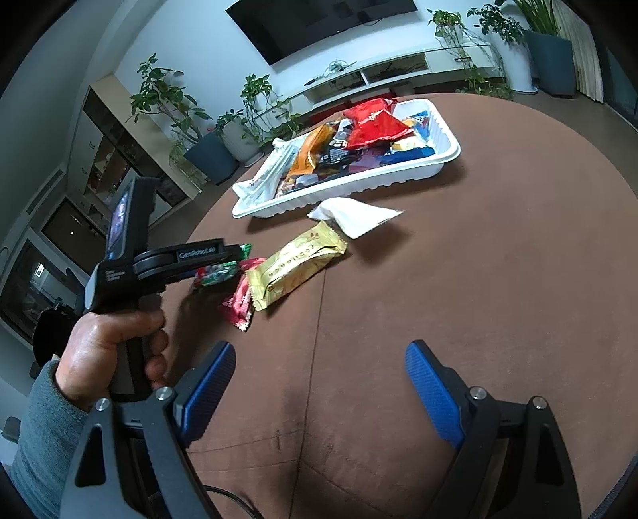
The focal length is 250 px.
[request] I'd like the distance from the camera to the flat white packet near (355, 215). Give it in inches.
[reply] 7.3 inches
[request] the camera and the glossy red packet near (239, 299) more than 4 inches apart? (Y/N)
[reply] Y
[request] In terms of distance to the camera, which is greater: the white ribbed plastic tray near (359, 182) or pixel (517, 199)?
[reply] the white ribbed plastic tray near (359, 182)
[request] Check which of pixel (470, 205) and pixel (241, 287) is farther from the camera.
[reply] pixel (241, 287)
[request] Between the crinkled gold foil packet near (300, 267) and pixel (332, 143), which is further from where the shot was taken?
[reply] pixel (332, 143)
[request] What's the camera depth reading for pixel (297, 143)? Give it in inches.
[reply] 14.4 inches
